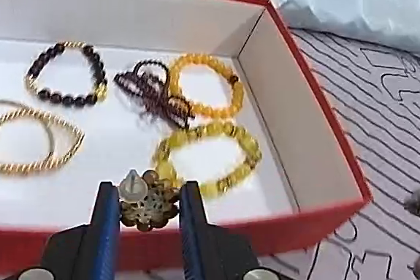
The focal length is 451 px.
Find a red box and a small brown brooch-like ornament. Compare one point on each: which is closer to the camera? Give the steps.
Red box: pixel (147, 250), depth ≈ 20.5 cm
Small brown brooch-like ornament: pixel (145, 206), depth ≈ 12.8 cm
Comparison: 12.8 < 20.5
Answer: small brown brooch-like ornament
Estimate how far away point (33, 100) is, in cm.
29.5
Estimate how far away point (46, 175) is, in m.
0.260
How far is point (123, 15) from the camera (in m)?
0.331
